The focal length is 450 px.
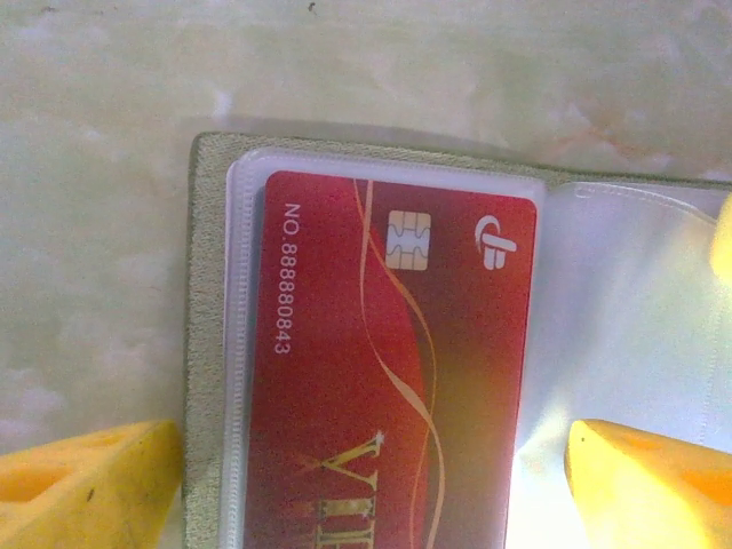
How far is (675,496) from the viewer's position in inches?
2.46

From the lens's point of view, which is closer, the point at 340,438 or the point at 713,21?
the point at 340,438

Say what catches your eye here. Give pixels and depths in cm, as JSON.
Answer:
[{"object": "olive-green card holder", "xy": [208, 343], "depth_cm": 9.1}]

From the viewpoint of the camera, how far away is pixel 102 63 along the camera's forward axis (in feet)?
0.291

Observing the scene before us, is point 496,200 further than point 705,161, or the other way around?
point 705,161

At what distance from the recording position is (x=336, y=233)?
8.6 cm

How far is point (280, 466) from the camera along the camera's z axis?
0.289 ft

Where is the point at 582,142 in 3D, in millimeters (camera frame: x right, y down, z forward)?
(52, -32, 107)

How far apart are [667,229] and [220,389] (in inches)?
4.24

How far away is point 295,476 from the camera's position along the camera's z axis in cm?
8.8

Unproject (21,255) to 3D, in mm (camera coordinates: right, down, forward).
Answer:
(-68, -4, 88)

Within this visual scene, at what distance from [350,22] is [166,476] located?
0.336 ft

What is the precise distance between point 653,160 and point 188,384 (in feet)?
0.397

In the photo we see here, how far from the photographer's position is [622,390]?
107mm

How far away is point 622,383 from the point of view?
0.107 metres

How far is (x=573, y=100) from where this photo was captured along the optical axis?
106 mm

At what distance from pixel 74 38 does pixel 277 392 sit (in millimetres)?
80

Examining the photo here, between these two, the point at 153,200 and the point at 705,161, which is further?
the point at 705,161
